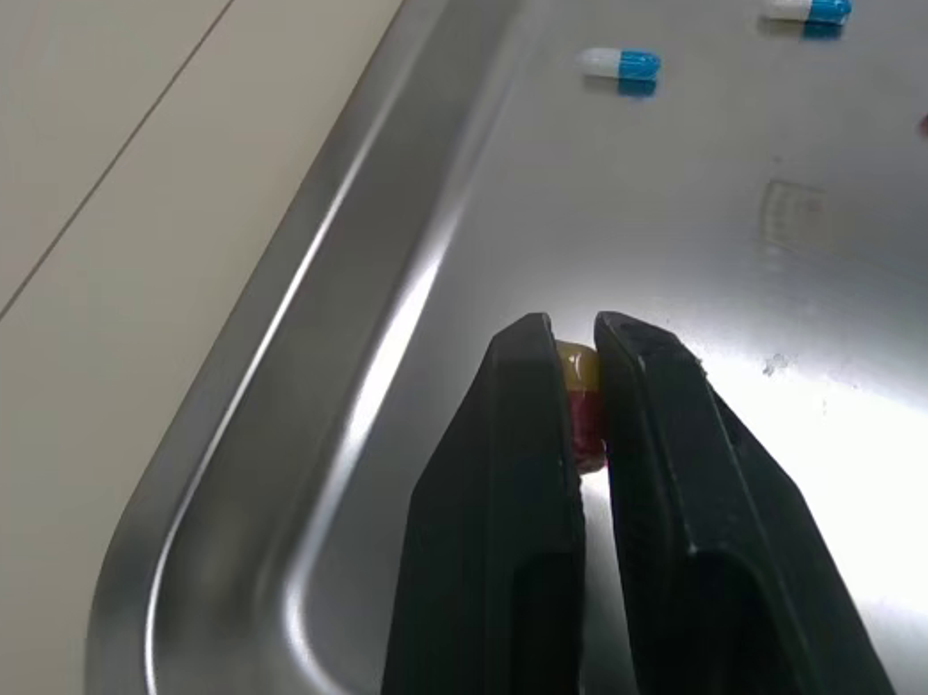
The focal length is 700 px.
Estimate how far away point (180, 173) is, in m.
0.199
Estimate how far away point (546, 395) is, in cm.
7.4
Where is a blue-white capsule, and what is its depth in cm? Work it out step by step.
Position in the image: (831, 9)
Edges: (765, 5), (850, 9)
Size in the image = √((850 - 765)² + (9 - 5)²) = 85 px
Physical size ≈ 2.2 cm
Distance from the camera = focal length · physical size / size in the image = 700 · 2.2 / 85 = 18.1 cm
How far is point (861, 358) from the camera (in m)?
0.146
